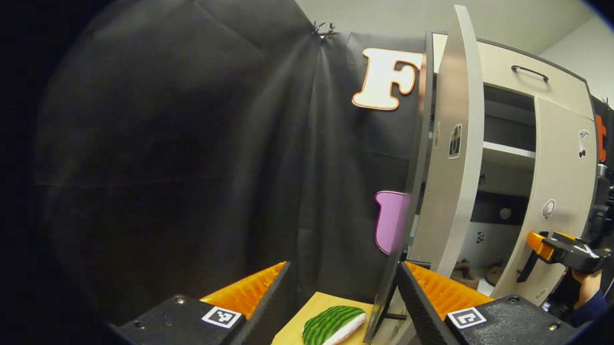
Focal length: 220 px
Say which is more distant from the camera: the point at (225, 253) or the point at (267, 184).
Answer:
the point at (267, 184)
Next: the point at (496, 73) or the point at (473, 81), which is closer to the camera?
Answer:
the point at (473, 81)
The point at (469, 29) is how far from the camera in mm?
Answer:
approximately 132mm
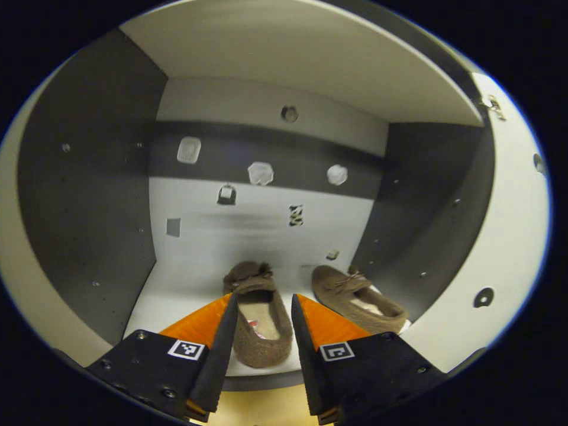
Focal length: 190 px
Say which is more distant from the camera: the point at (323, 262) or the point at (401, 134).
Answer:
the point at (323, 262)
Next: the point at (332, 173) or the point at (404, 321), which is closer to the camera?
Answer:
the point at (404, 321)
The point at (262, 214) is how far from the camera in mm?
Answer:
approximately 376mm
